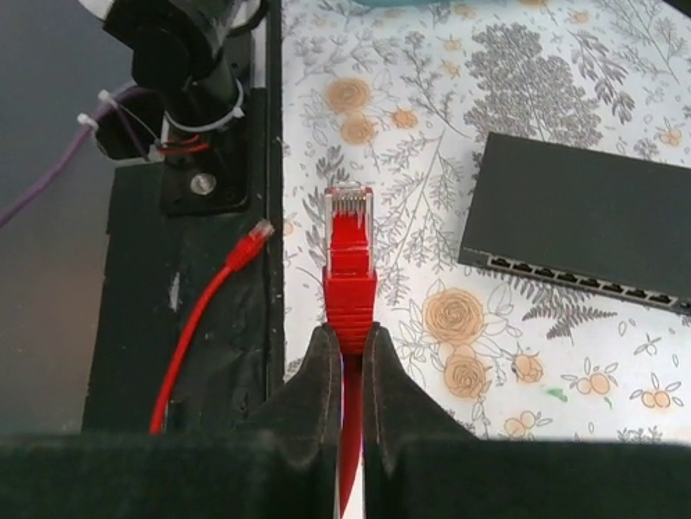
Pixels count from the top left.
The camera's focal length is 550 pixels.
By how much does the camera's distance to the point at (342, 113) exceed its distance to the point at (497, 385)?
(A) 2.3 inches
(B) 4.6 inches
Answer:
B
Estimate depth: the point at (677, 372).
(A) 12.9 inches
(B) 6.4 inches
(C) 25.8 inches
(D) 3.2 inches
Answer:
A
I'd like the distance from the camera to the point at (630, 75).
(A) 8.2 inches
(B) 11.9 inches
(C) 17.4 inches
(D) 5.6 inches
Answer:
C
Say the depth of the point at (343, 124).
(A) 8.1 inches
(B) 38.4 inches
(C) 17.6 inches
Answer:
C
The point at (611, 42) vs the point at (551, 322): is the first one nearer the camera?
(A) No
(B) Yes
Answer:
A
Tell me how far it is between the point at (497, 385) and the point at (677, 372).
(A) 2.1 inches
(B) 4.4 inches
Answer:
B
